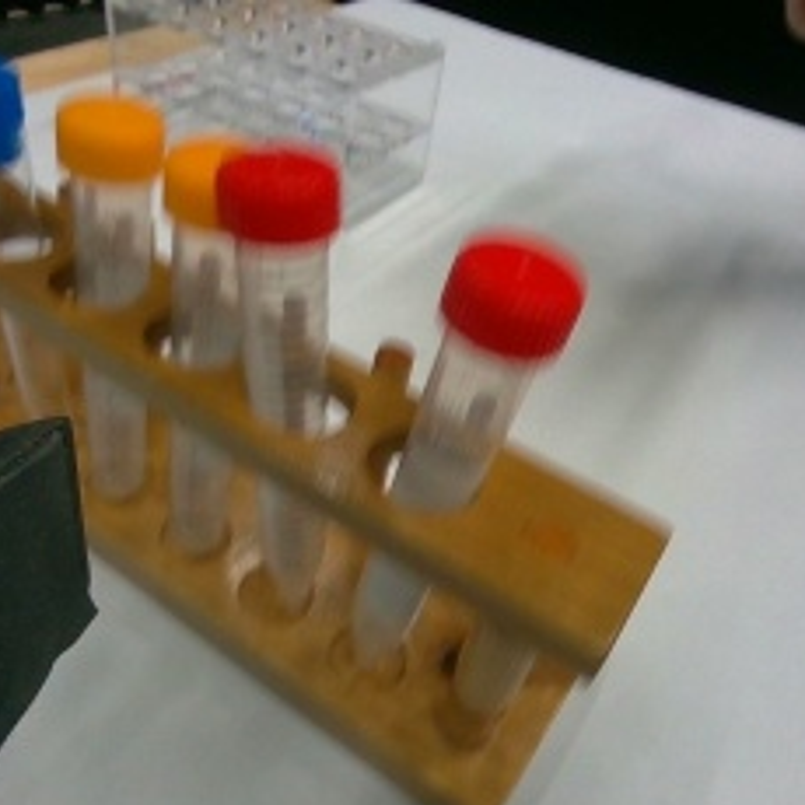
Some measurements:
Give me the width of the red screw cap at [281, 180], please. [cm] 1.9 centimetres.
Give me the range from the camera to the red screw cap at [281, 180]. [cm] 12.0 centimetres.
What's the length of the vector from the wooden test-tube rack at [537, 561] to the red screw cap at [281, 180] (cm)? 7.7 centimetres.
